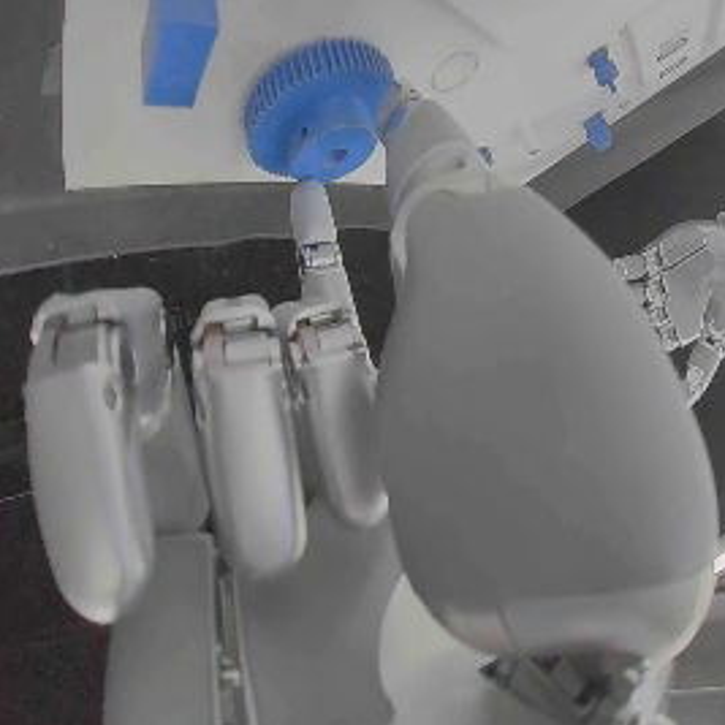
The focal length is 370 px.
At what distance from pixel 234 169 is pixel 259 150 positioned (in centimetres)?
3.5

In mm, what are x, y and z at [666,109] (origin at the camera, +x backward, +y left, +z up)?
(-286, -358, 223)

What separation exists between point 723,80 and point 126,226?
1.992 feet

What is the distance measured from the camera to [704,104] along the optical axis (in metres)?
0.314

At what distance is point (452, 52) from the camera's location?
0.121 meters

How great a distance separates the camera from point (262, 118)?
0.108 meters

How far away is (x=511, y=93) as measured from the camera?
6.51 inches

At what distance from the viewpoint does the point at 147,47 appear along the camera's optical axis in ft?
0.207

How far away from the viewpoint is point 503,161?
0.260 m

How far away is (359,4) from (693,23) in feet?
0.735

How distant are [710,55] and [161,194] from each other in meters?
0.435

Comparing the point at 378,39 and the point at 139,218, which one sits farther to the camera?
the point at 139,218

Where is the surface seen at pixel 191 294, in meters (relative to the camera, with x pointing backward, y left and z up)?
(-0.621, 0.307, 0.085)

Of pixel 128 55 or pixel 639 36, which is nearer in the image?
pixel 128 55

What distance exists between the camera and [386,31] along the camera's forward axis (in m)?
0.101

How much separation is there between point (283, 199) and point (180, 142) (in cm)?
8.4

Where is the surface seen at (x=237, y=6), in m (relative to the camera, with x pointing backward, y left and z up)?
(-0.076, 0.037, 0.074)

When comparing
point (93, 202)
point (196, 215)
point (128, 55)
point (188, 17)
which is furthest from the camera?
point (196, 215)

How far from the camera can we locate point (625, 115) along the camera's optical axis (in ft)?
0.857

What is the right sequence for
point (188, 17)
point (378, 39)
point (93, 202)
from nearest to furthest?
point (188, 17)
point (378, 39)
point (93, 202)

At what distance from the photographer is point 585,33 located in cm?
12.6

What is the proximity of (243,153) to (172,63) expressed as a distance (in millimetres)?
85

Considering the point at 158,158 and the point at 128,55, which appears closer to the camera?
the point at 128,55
